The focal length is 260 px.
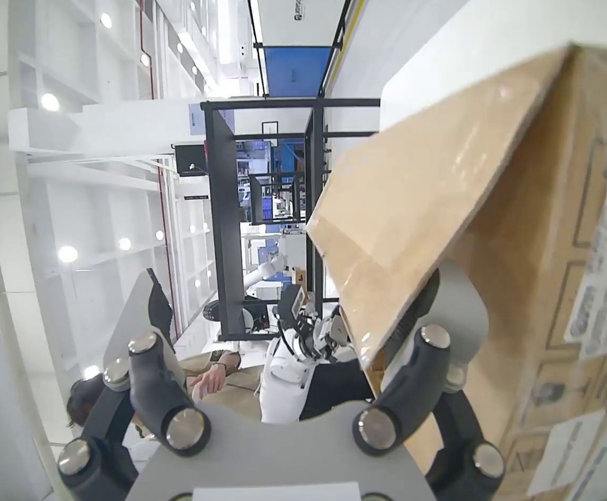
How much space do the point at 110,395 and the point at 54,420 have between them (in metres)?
4.57

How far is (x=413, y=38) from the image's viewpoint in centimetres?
151.2

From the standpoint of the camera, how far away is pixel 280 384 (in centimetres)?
56.1

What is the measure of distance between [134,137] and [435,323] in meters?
4.20

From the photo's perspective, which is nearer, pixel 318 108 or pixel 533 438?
pixel 533 438

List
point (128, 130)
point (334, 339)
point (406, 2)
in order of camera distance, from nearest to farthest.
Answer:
1. point (334, 339)
2. point (406, 2)
3. point (128, 130)

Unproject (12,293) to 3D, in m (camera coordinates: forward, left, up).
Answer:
(2.692, 3.396, -0.513)

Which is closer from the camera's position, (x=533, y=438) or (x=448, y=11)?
(x=533, y=438)

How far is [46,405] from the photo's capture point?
9.331 ft

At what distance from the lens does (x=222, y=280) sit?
0.84 m

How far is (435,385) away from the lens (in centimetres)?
6.8

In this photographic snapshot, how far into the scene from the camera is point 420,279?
8.9 centimetres

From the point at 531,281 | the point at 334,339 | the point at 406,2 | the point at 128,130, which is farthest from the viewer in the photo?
the point at 128,130

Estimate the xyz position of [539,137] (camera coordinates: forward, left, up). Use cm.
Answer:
(8.2, -7.9, 3.8)

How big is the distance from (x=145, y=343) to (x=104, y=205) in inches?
198.26

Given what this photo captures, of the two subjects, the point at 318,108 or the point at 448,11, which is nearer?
the point at 318,108

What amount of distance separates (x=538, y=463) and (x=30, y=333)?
14.269ft

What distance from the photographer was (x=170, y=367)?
75mm

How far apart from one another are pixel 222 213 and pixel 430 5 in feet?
5.48

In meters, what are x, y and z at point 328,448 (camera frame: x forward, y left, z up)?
(0.056, -0.005, -0.042)

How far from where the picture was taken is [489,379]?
0.363 ft

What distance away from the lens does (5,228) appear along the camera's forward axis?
2.60 m

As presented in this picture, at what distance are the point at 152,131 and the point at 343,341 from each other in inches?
153.76
